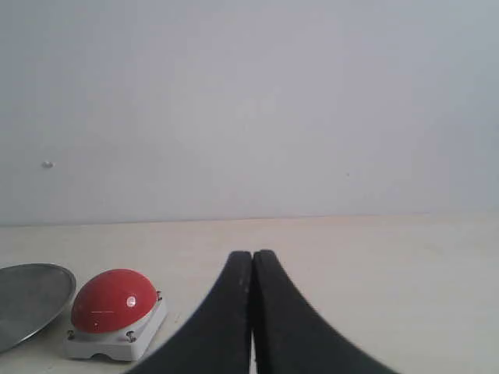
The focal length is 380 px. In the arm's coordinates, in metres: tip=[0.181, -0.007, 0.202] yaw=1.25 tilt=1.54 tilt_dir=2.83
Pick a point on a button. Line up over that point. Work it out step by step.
Button: at (115, 300)
Spot straight below the gripper: below the picture
Gap right in the picture: about -0.151 m
Gap up in the picture: about 0.224 m
Picture right, in the arm's axes = (cos(yaw), sin(yaw)) = (cos(1.25), sin(1.25)) = (0.315, 0.949)
Picture up, in the arm's axes = (-sin(yaw), cos(yaw)) = (-0.949, 0.315)
Move = gap right * picture right + gap up * picture up = -0.151 * (0.315, 0.949) + 0.224 * (-0.949, 0.315) = (-0.260, -0.073) m
Target = tip + move = (0.181, -0.007) + (-0.260, -0.073) = (-0.079, -0.080) m
Distance to move = sqrt((-0.260)^2 + (-0.073)^2) = 0.270 m
Lined up already (within 0.02 m)? 0.270 >= 0.02, so no
